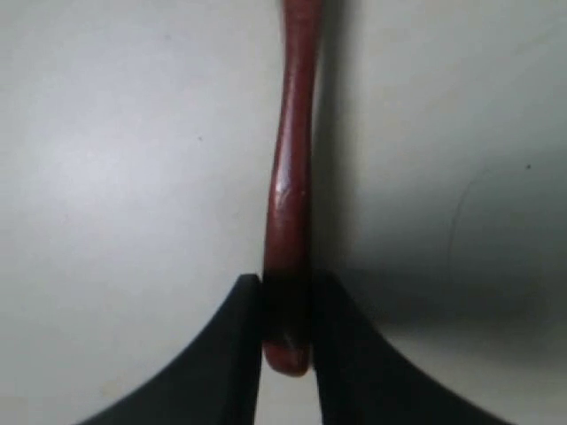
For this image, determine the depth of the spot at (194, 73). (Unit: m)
The depth is 0.116 m.
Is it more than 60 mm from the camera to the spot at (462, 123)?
Yep
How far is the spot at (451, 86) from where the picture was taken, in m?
It's about 0.105 m away.
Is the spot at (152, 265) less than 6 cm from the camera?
Nope
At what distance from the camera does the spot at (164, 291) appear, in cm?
Its depth is about 13.7 cm.
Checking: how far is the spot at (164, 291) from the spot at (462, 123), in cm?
9.9 cm
